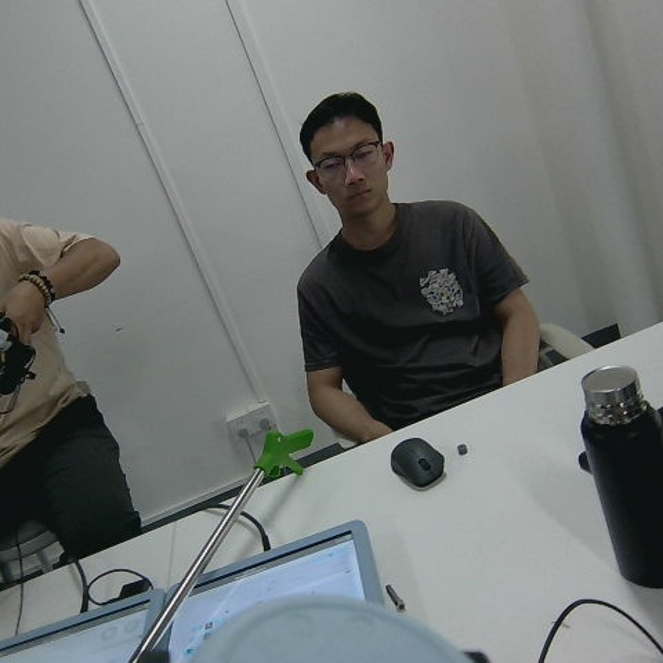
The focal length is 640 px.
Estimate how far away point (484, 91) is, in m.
2.150
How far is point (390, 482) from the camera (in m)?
0.981
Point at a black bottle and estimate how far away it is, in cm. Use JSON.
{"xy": [620, 427], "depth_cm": 59.2}
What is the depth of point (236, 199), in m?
2.185
